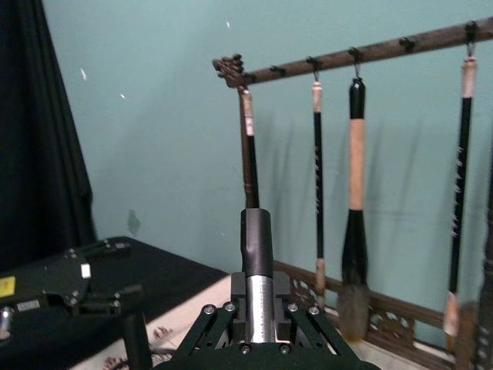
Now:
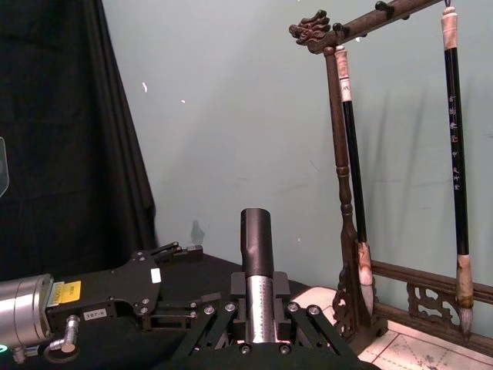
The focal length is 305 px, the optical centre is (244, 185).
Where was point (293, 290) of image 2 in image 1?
[215, 277]
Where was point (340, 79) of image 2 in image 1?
[246, 117]
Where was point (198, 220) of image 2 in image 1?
[134, 209]
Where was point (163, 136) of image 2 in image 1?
[102, 126]
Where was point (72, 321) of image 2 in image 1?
[6, 312]
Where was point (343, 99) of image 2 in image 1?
[247, 133]
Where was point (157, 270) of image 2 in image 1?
[87, 266]
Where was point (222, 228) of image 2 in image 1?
[156, 219]
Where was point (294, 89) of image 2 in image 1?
[222, 103]
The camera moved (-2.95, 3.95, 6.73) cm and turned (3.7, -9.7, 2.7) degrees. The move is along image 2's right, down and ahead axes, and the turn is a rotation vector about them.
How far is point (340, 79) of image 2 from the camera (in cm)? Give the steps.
In image 1: (246, 117)
Lens distortion: small
Without the rotation = (246, 117) rotated by (-3.7, 9.7, -2.7) degrees = (295, 135)
Parallax in y = 135 - 79 = 56 px
Pixels from centre = 135 - 185 = -50 px
Depth = (focal length · move down - pixels from centre · move ahead) / parallax = (305 · 3.95 - (-50) · 6.73) / 56 = (1204.75 - (-336.5)) / 56 = 1541.25 / 56 = 27.5 cm
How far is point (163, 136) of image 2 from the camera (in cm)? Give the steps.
In image 1: (102, 126)
Lens distortion: small
Without the rotation = (102, 126) rotated by (-3.7, 9.7, -2.7) degrees = (160, 154)
Parallax in y = 154 - 136 = 18 px
Pixels from centre = 154 - 185 = -31 px
Depth = (focal length · move down - pixels from centre · move ahead) / parallax = (305 · 3.95 - (-31) · 6.73) / 18 = (1204.75 - (-208.63)) / 18 = 1413.38 / 18 = 78.5 cm
